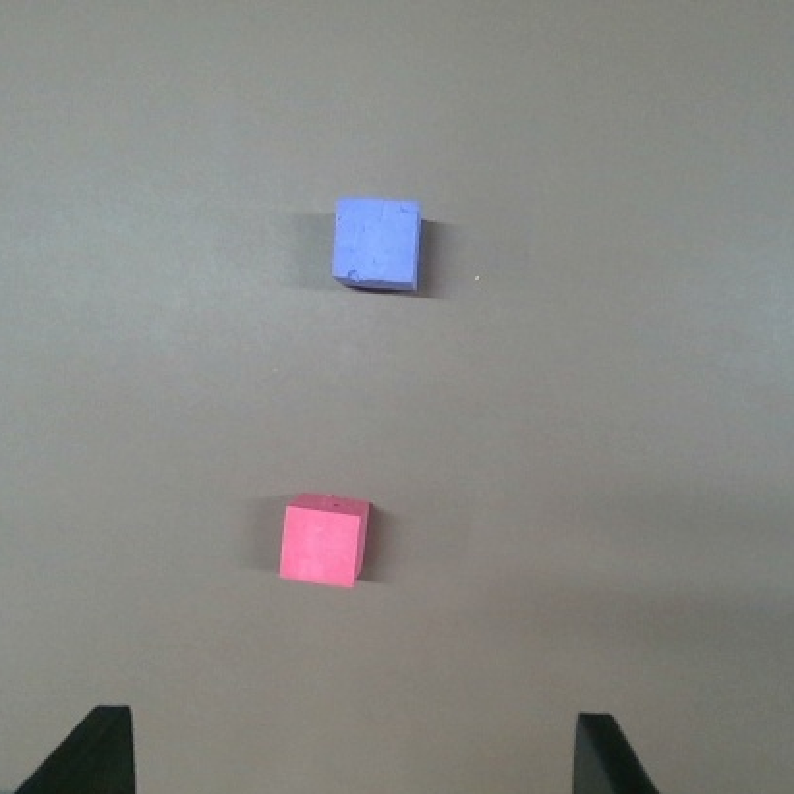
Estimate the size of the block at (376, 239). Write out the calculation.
Actual span ≈ 6.4 cm
Opposite edges: (374, 289), (379, 200)
Span in pixels = √((379 - 374)² + (289 - 200)²) = 89 px
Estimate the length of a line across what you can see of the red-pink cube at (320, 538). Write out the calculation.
Actual span ≈ 6.3 cm
Opposite edges: (284, 534), (363, 544)
Span in pixels = √((363 - 284)² + (544 - 534)²) = 80 px
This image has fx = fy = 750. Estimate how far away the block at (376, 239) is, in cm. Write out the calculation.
Depth = focal length · actual span / span in pixels = 750 · 6.4 / 89 = 53.9 cm
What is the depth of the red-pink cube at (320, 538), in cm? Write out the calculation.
Depth = focal length · actual span / span in pixels = 750 · 6.3 / 80 = 59.1 cm
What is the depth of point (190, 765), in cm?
68.9
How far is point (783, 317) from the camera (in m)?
0.602
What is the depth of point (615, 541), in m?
0.636
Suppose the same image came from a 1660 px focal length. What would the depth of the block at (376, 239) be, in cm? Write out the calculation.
Depth = focal length · actual span / span in pixels = 1660 · 6.4 / 89 = 119.4 cm
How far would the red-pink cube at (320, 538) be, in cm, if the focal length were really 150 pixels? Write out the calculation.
Depth = focal length · actual span / span in pixels = 150 · 6.3 / 80 = 11.8 cm
